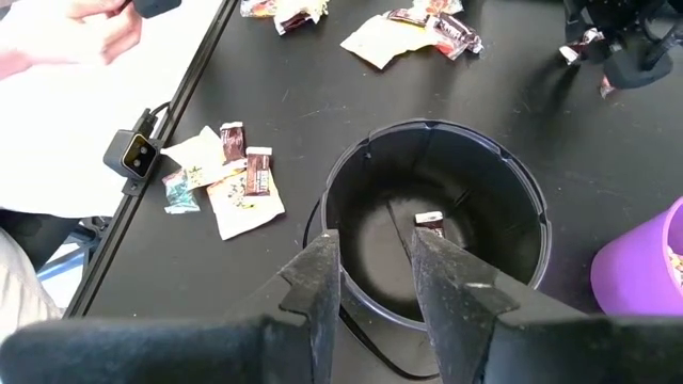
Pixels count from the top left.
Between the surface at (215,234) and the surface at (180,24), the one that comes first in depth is the surface at (215,234).
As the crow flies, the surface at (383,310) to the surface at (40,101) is 26.3 inches.
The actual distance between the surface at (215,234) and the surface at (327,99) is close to 9.0 inches.
